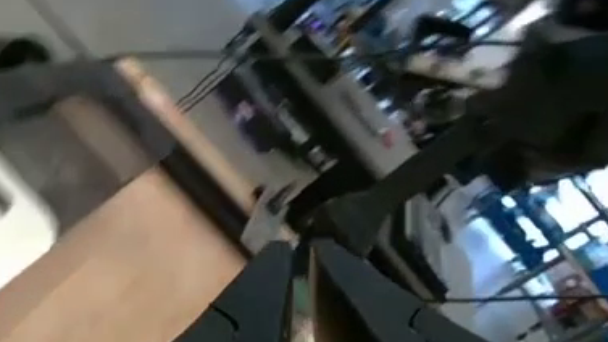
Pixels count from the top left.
Find the depth of the spot at pixel (441, 50). Reply in plain English.
It's about 31.1 centimeters away.
From the camera, how far is the spot at pixel (224, 94)? Reply in plain English.
Maybe 337.2 centimeters.
Which lies at the greater depth: the spot at pixel (134, 186) or the spot at pixel (29, 254)? Reply in plain English.
I'd go with the spot at pixel (134, 186).
